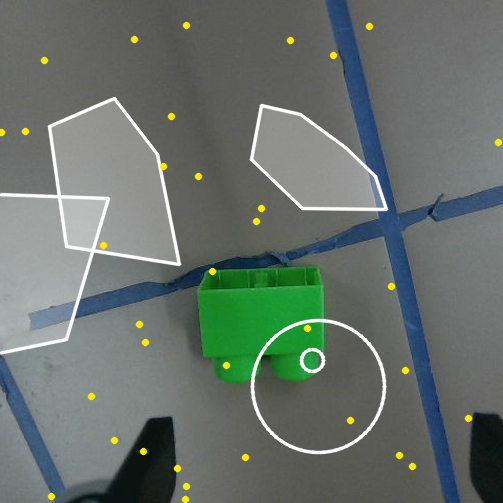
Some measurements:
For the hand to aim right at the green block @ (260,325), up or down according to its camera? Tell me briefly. Up, in its own frame.
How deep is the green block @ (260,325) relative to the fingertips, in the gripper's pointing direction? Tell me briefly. Still 0.086 metres.
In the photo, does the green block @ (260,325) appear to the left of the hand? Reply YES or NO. YES.
